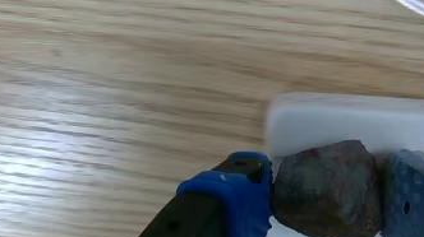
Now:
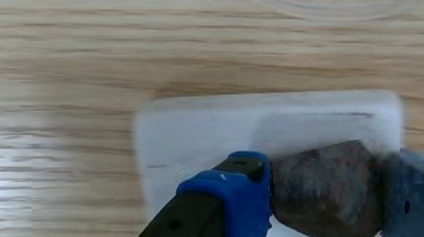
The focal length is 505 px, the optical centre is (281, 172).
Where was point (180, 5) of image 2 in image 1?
[330, 3]
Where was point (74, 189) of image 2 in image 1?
[193, 170]
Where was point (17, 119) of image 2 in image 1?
[152, 96]
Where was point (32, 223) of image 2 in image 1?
[147, 198]
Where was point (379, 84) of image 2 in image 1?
out of view
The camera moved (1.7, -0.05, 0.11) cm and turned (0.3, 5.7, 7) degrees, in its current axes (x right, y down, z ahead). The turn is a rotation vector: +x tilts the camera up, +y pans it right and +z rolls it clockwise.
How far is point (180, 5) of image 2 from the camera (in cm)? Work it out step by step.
Same point in image 1: (330, 3)
Lens distortion: small
With the camera's turn undone = (330, 3) rotated by (-0.3, -5.7, -7) degrees = (259, 5)
Disparity in x = 259 - 180 = 79 px
Pixels from centre = 259 - 281 = -22 px
Depth = (focal length * move right - pixels from centre * move ahead) / disparity = (505 * 1.7 - (-22) * 0.11) / 79 = (858.5 - (-2.42)) / 79 = 860.92 / 79 = 10.9 cm
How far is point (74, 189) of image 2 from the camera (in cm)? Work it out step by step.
Same point in image 1: (193, 170)
Lens distortion: small
With the camera's turn undone = (193, 170) rotated by (-0.3, -5.7, -7) degrees = (141, 187)
Disparity in x = 141 - 74 = 67 px
Pixels from centre = 141 - 281 = -140 px
Depth = (focal length * move right - pixels from centre * move ahead) / disparity = (505 * 1.7 - (-140) * 0.11) / 67 = (858.5 - (-15.4)) / 67 = 873.9 / 67 = 13.0 cm
